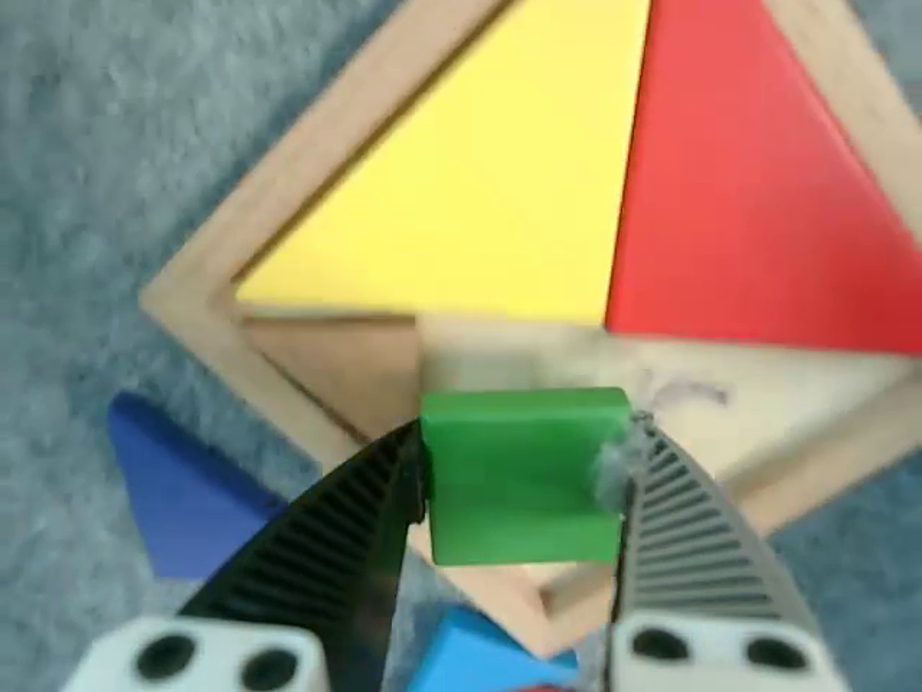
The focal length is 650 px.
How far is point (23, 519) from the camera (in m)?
0.159
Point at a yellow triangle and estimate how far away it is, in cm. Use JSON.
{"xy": [479, 209], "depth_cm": 11.2}
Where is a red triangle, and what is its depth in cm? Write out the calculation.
Position in the image: (764, 234)
Endpoints: (763, 340), (786, 46)
Size in the image = sqrt((786 - 763)^2 + (340 - 46)^2) = 295 px
Physical size: about 4.8 cm
Depth = focal length * physical size / size in the image = 650 * 4.8 / 295 = 10.6 cm
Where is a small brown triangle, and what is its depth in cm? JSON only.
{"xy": [356, 364], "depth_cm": 12.7}
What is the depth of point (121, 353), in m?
0.139
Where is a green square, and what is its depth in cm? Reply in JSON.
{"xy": [513, 454], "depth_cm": 11.8}
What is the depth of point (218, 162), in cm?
12.1
